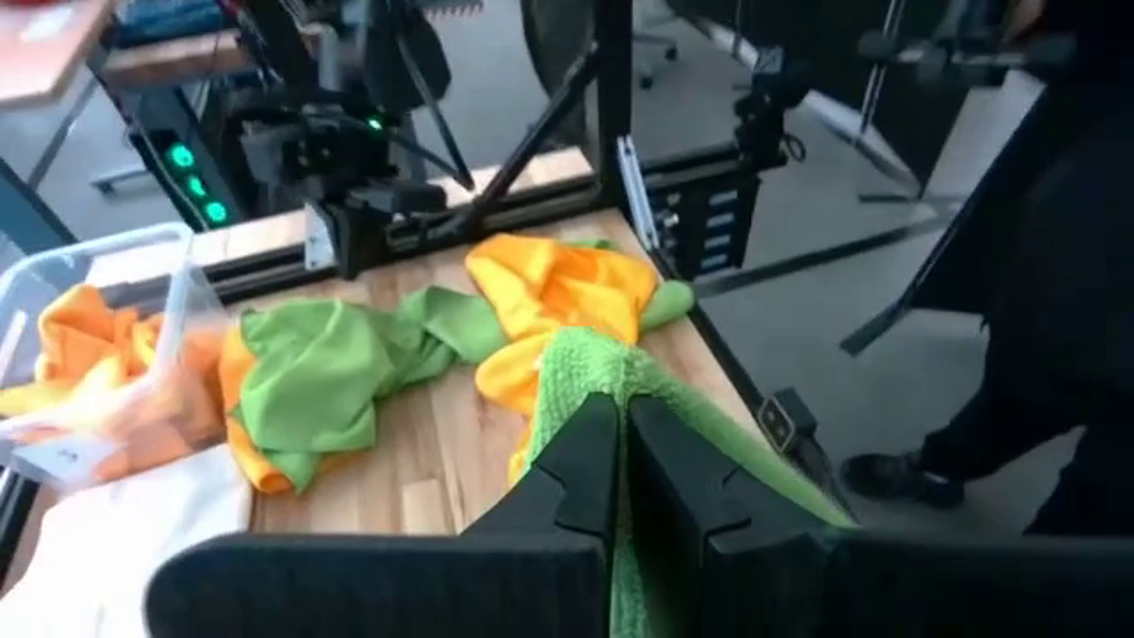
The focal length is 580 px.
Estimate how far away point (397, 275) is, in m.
0.790
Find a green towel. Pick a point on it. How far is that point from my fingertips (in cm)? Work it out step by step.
Where the fingertips would meet: at (624, 424), depth ≈ 11.0 cm
Green towel: at (341, 351), depth ≈ 60.8 cm
Ahead = object depth − fingertip depth = 60.8 − 11.0 = 49.8 cm
Right of the fingertips ≈ -25.4 cm
Down from the fingertips ≈ 1.0 cm
Straight-line distance = √(ahead² + right² + down²) = √(49.8² + (-25.4)² + 1.0²) = 55.9 cm
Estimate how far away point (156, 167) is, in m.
1.761
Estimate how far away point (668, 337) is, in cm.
67.7
